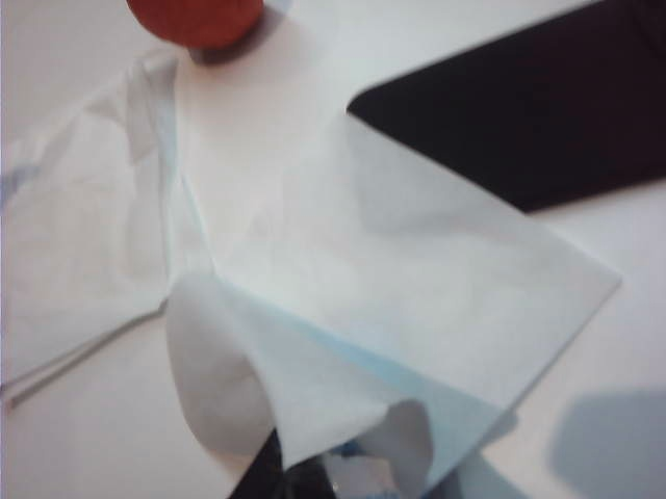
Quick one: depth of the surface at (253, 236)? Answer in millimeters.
about 220 mm
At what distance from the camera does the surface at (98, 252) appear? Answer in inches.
about 9.9 in
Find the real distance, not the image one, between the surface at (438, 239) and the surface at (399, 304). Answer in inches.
about 1.1 in
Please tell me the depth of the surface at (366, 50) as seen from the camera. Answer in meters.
about 0.240 m
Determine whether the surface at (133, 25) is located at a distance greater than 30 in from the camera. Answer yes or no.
no
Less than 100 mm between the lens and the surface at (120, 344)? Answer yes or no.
no
